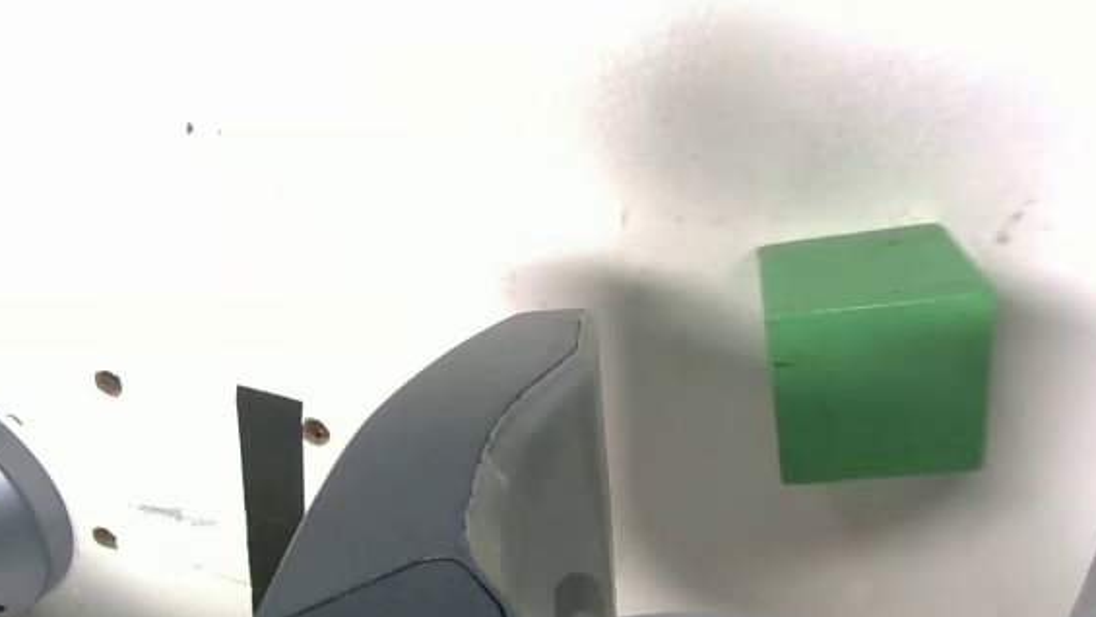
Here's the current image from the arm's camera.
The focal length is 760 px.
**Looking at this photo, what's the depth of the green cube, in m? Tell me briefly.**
It's 0.140 m away.

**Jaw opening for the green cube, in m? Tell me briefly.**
roughly 0.039 m

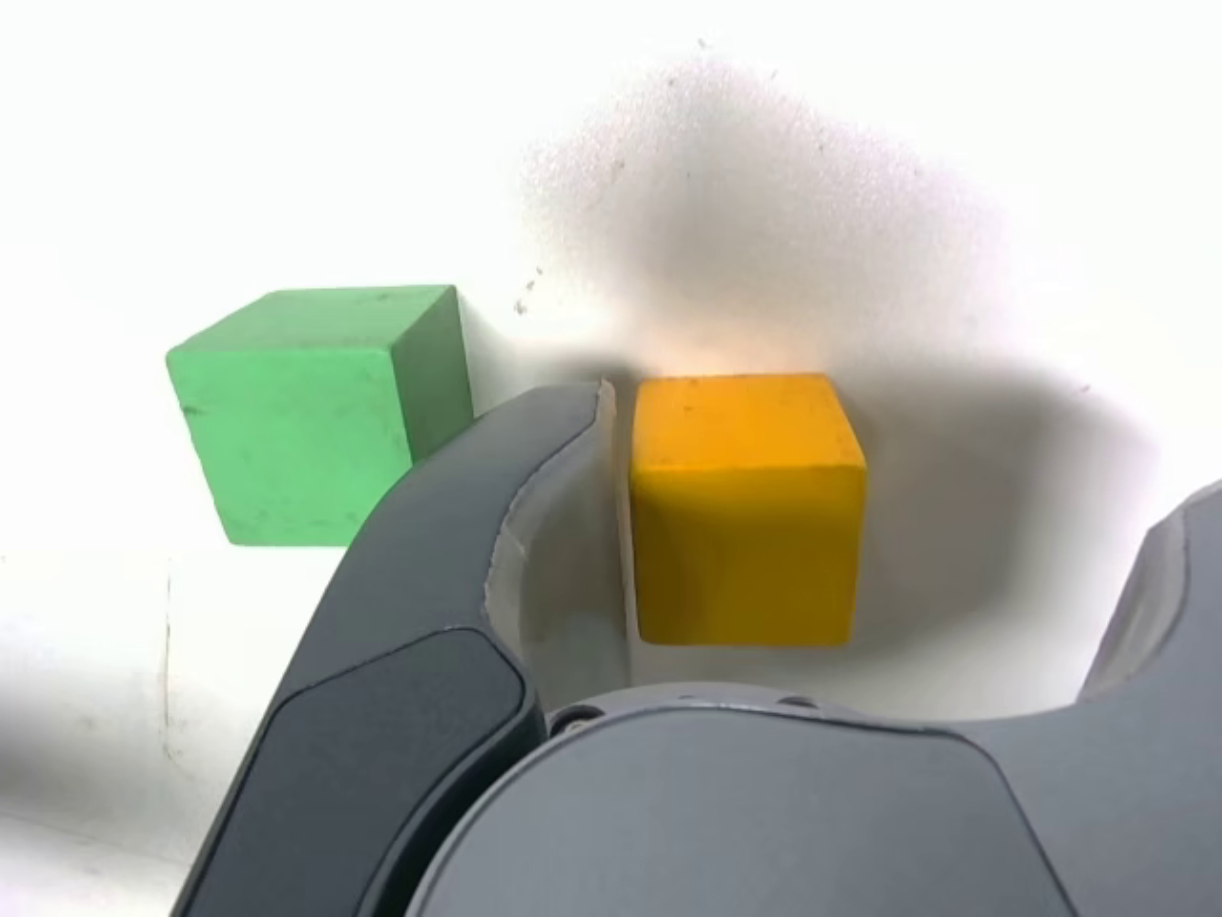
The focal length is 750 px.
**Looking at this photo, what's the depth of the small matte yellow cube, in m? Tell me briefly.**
It's 0.125 m away.

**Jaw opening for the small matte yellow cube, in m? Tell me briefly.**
roughly 0.039 m

